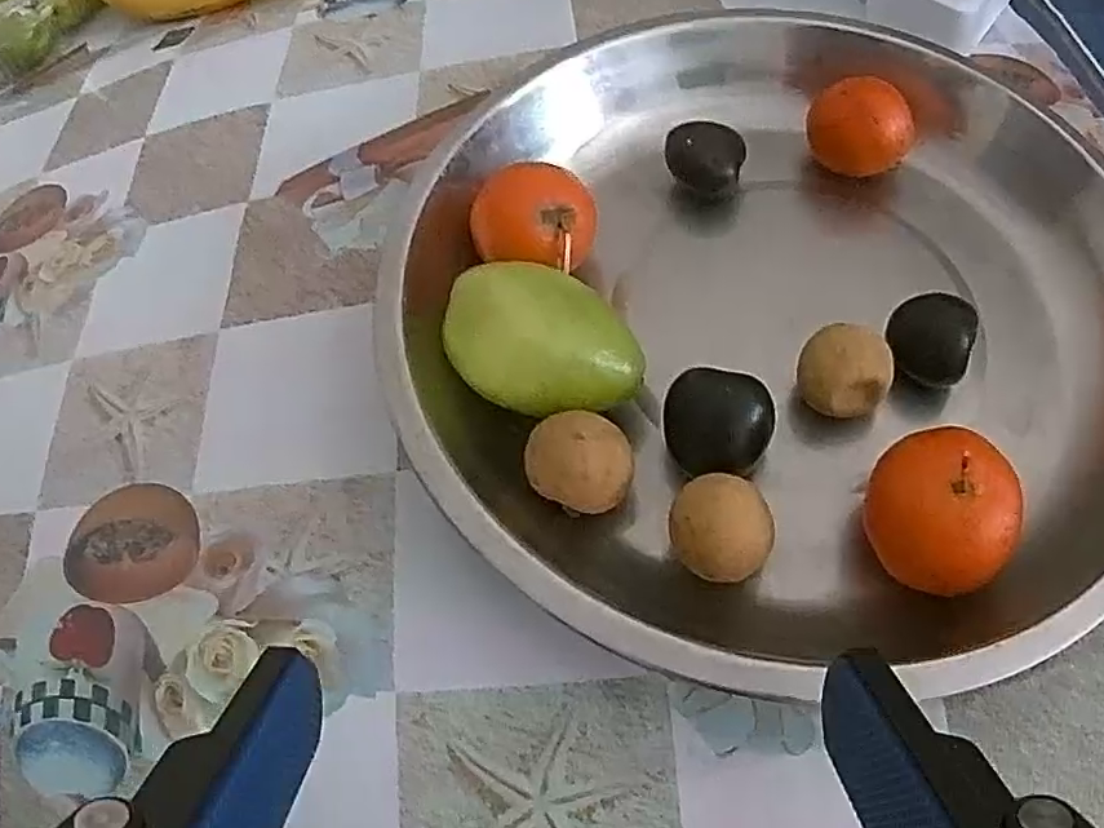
### Where in 3D space is the green mango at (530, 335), relative to the camera? Use the camera axes x right, y down, z forward and give the answer in millimetres.
(-9, -28, 191)

